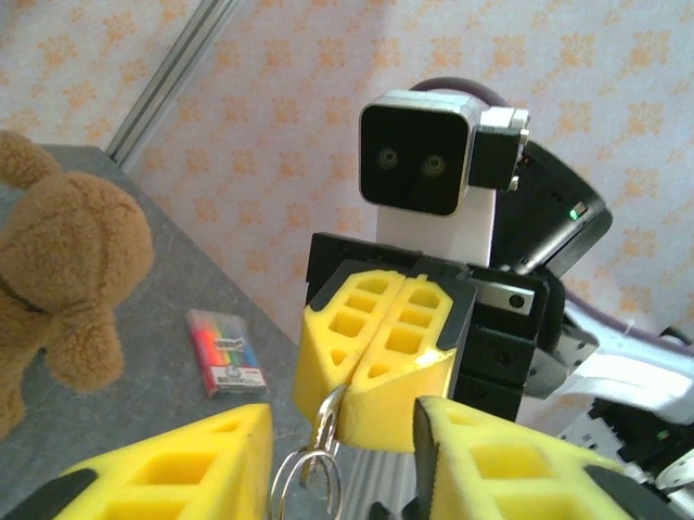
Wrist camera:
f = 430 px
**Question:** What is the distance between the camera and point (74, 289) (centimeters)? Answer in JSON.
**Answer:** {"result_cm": 31.8}

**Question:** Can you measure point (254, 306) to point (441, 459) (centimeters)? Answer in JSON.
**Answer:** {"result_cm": 72.5}

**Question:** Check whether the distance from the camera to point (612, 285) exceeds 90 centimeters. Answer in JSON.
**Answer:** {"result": false}

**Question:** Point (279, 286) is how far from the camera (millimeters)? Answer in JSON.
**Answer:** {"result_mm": 827}

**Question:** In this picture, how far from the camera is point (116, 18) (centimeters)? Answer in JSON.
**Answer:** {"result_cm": 60.7}

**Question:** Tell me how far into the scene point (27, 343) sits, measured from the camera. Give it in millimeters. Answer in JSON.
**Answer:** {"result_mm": 341}

